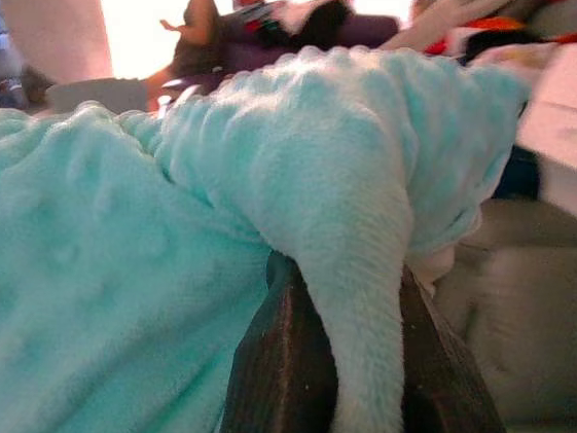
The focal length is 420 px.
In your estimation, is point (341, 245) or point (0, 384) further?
point (0, 384)

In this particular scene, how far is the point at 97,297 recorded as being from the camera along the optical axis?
0.100 m

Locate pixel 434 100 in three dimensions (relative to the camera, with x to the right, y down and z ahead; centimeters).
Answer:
(4.2, -3.3, 11.7)

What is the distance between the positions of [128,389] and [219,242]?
0.122ft

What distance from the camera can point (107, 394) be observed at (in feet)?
0.293

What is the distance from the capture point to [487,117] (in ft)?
0.421

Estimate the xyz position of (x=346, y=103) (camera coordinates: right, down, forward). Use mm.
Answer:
(11, -21, 79)

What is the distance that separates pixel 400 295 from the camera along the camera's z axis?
0.062 meters

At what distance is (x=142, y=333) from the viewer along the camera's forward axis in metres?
0.094

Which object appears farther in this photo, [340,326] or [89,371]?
[89,371]

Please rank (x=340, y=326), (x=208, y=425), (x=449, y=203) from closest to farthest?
(x=340, y=326)
(x=208, y=425)
(x=449, y=203)

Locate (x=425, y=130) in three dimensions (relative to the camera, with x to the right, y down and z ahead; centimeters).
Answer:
(3.6, -2.3, 10.9)

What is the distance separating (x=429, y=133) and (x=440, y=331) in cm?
6.5

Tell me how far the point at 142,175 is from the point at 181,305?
3.8cm

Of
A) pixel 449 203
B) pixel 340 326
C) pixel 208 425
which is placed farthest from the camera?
pixel 449 203

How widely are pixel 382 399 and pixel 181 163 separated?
75 mm

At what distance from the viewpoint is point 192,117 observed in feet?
0.356

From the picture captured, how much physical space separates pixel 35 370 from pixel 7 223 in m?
0.039

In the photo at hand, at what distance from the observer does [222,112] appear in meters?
0.100

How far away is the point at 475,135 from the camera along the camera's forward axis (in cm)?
12.5

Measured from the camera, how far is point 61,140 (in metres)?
0.122
